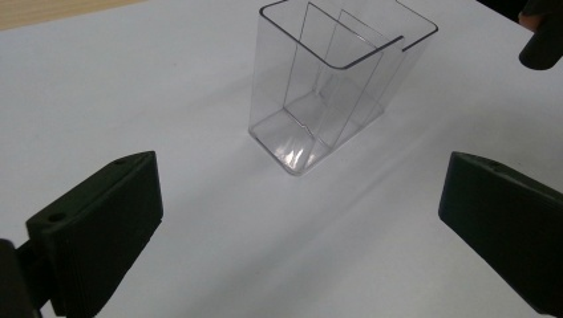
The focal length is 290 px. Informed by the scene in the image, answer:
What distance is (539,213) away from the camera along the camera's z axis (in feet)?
0.212

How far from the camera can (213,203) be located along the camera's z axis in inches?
7.82

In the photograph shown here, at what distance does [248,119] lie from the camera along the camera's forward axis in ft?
0.810

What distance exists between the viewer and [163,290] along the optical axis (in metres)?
0.164

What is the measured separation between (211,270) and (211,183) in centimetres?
6.1

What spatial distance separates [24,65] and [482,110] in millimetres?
437

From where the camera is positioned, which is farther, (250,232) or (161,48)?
(161,48)

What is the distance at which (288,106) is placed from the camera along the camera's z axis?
0.180 metres

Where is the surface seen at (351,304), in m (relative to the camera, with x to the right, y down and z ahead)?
(0.042, 0.089, 0.175)

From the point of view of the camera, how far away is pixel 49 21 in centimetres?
27.5

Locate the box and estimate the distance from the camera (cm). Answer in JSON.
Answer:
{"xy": [325, 85], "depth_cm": 14.9}

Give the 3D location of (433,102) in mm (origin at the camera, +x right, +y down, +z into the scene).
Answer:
(159, -59, 300)

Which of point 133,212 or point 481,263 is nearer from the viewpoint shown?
point 133,212

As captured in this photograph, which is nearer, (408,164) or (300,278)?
(300,278)

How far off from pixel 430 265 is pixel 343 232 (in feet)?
0.209

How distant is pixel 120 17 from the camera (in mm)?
296

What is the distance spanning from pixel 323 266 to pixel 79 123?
20.7 centimetres

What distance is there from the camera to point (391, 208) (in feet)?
0.713
